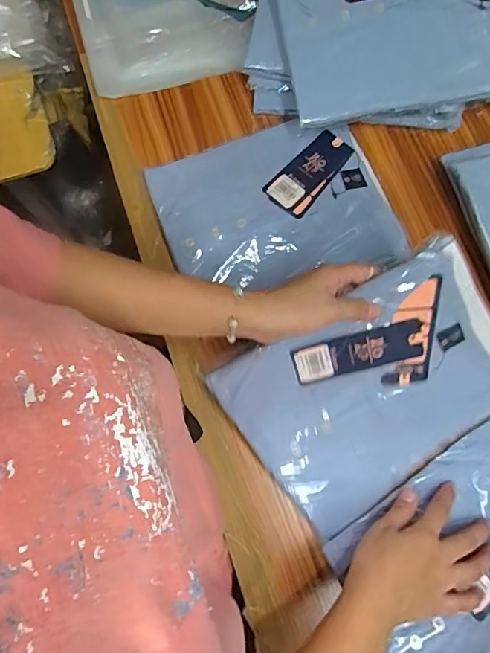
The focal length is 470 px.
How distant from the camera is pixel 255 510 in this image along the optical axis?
50.0cm

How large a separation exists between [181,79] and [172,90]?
0.117 ft

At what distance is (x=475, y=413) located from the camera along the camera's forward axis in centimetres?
50.6

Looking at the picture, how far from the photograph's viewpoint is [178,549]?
9.52 inches

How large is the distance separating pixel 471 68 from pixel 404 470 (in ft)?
1.48

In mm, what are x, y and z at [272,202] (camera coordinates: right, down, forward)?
(31, -143, 533)

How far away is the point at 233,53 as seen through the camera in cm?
58.2

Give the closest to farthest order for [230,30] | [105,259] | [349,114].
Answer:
[105,259], [349,114], [230,30]

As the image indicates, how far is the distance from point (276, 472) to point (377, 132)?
420mm

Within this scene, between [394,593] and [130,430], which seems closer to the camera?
[130,430]

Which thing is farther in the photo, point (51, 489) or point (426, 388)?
point (426, 388)

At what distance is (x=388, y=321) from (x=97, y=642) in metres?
0.33

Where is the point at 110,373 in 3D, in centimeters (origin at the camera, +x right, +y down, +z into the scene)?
(-6.9, 2.4, 24.2)

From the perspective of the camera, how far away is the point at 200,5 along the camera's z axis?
1.868 feet

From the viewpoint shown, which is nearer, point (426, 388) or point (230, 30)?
point (426, 388)

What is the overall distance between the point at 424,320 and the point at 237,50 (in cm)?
41.5

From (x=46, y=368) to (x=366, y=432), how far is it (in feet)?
1.19

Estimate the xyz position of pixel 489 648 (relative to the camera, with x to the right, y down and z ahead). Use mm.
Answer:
(210, 276, 442)

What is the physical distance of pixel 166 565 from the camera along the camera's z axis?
0.23 meters

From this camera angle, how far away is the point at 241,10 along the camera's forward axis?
565 mm

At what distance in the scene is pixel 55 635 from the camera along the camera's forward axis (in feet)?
0.61

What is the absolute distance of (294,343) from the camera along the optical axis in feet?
1.43

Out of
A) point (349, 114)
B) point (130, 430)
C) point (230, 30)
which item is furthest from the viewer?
point (230, 30)
